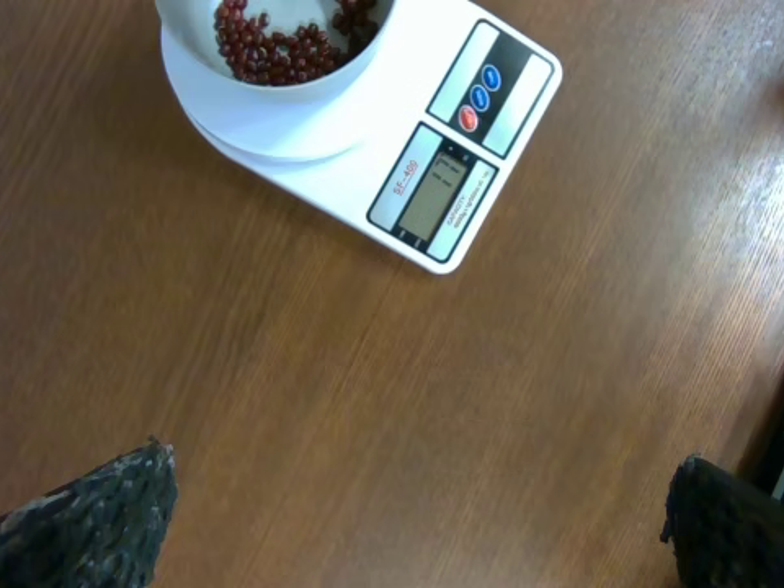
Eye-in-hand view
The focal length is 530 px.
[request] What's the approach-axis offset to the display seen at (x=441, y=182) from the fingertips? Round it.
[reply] 10 inches
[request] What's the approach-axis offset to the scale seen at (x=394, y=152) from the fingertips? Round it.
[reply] 10 inches
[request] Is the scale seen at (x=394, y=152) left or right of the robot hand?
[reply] Left
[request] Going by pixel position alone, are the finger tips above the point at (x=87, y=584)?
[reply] Yes
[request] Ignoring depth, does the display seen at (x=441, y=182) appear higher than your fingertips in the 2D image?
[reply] Yes
